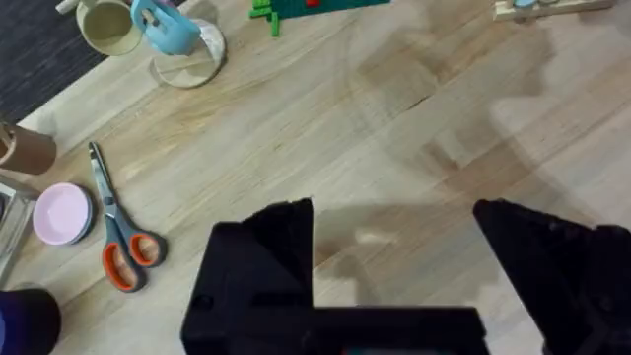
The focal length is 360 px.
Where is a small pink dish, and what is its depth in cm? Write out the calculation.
Location: (62, 214)
Opposite edges: (64, 182), (64, 245)
Size in the image = 245 - 182 = 63 px
Actual size ~ 8.0 cm
Distance from the camera = focal length * actual size / size in the image = 360 * 8.0 / 63 = 45.7 cm
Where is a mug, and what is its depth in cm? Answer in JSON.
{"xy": [109, 25], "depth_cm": 36.7}
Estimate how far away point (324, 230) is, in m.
0.414
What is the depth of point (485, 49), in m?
0.419
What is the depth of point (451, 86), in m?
0.419
